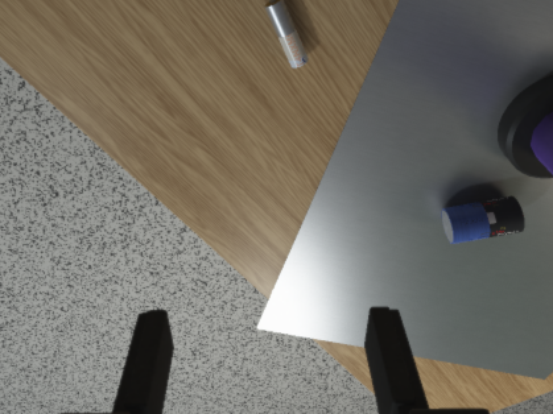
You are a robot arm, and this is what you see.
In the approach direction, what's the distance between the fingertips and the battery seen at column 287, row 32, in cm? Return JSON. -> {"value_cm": 23.9}
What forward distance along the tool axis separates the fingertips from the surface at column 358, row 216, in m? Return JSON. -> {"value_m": 0.255}
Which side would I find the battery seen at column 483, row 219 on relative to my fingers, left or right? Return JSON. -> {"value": "right"}
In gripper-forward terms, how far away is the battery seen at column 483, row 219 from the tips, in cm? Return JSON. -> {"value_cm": 22.7}
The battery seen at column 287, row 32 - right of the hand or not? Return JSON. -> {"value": true}
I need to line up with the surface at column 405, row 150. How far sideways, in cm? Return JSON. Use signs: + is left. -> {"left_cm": -12.3}
